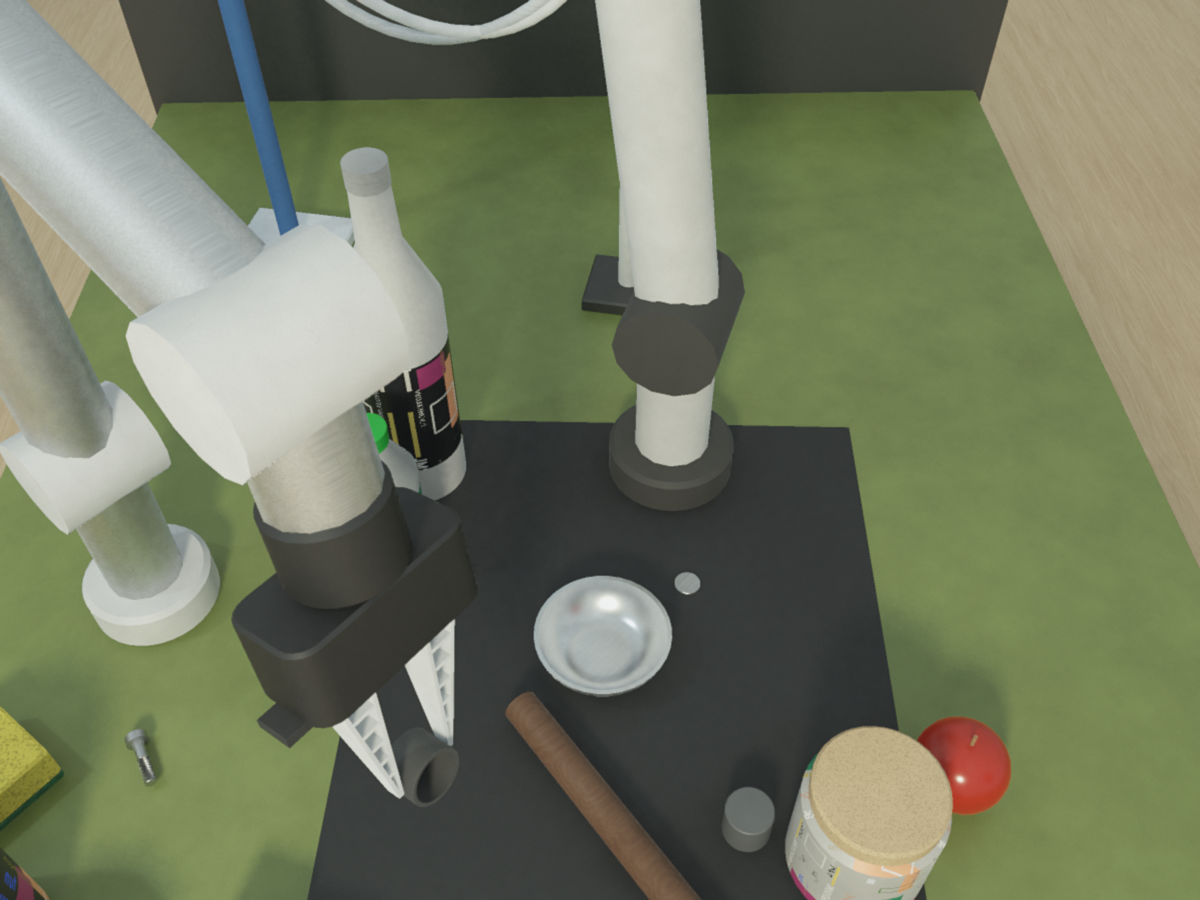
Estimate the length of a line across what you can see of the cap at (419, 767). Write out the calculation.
Actual size ≈ 3.1 cm
Edge pixels: (404, 790), (439, 739)
Size in pixels = √((439 - 404)² + (790 - 739)²) = 62 px
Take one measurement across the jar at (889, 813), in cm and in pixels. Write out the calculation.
Actual size ≈ 9.0 cm
Edge pixels: (793, 813), (951, 813)
Size in pixels = 951 - 793 = 158 px
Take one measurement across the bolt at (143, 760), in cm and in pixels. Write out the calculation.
Actual size ≈ 4.1 cm
Edge pixels: (133, 730), (152, 785)
Size in pixels = √((152 - 133)² + (785 - 730)²) = 58 px
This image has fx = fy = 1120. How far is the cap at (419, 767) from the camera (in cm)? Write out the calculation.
Depth = focal length × actual size / size in pixels = 1120 × 3.1 / 62 = 56.0 cm
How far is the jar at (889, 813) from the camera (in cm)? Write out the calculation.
Depth = focal length × actual size / size in pixels = 1120 × 9.0 / 158 = 63.8 cm
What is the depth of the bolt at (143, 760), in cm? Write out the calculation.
Depth = focal length × actual size / size in pixels = 1120 × 4.1 / 58 = 79.2 cm
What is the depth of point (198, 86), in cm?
130.8
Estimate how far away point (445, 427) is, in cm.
87.0
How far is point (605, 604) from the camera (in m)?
0.836
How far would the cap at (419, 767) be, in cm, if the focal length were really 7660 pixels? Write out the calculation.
Depth = focal length × actual size / size in pixels = 7660 × 3.1 / 62 = 383.0 cm
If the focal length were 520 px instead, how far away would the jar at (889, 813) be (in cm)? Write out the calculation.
Depth = focal length × actual size / size in pixels = 520 × 9.0 / 158 = 29.6 cm
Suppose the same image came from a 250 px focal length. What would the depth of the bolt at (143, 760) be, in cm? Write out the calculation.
Depth = focal length × actual size / size in pixels = 250 × 4.1 / 58 = 17.7 cm
